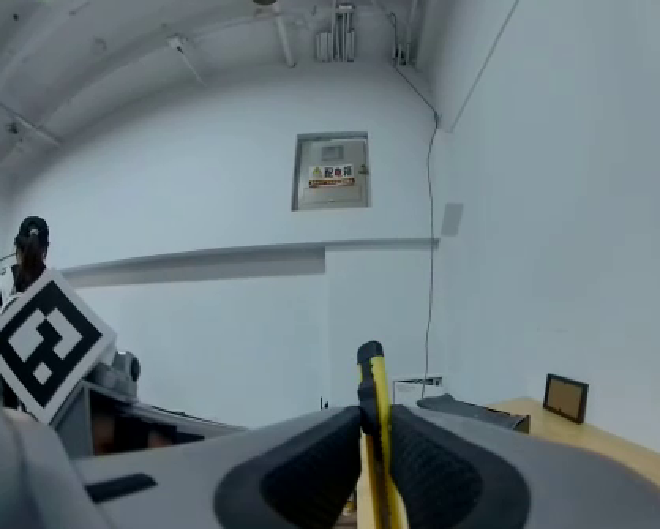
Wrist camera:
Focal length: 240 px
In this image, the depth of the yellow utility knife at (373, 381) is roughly 11cm.
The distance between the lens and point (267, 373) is 137cm.
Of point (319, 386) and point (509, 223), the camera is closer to point (509, 223).
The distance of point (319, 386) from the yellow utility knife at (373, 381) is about 138cm.
